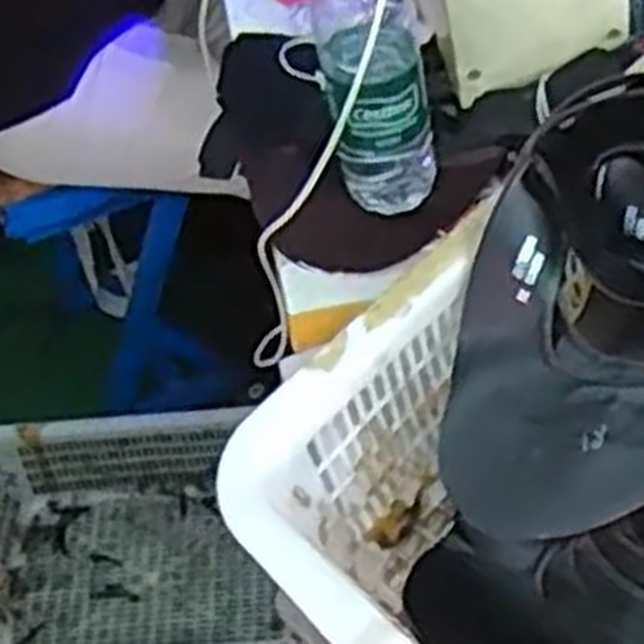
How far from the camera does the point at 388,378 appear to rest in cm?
56.6

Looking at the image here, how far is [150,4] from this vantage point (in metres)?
1.234

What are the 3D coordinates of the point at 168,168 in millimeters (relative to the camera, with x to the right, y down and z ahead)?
(-172, -173, 1301)

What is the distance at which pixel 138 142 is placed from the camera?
1.250 metres

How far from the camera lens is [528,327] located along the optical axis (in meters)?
0.554

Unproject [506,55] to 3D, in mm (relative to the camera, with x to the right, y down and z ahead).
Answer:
(133, -192, 816)

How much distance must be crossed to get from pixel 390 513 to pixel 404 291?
135 mm

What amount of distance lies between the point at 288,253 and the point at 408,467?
219 mm

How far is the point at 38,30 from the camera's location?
3.488 feet

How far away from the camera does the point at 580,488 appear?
1.623 feet

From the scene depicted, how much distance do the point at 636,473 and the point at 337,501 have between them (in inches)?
6.35

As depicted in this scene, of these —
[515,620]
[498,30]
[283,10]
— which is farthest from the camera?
[283,10]

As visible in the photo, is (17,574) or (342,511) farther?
(17,574)

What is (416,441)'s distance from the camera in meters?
0.615

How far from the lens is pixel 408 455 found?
615mm

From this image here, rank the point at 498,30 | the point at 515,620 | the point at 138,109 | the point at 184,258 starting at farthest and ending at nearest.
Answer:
the point at 184,258 > the point at 138,109 > the point at 498,30 > the point at 515,620

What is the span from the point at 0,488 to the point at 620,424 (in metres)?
1.127

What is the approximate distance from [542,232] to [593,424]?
102mm

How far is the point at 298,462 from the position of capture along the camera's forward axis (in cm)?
54.5

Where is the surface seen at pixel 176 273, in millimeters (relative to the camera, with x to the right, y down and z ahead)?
(-182, -61, 1450)

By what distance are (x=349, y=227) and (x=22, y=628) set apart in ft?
2.780

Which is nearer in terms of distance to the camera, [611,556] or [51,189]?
[611,556]
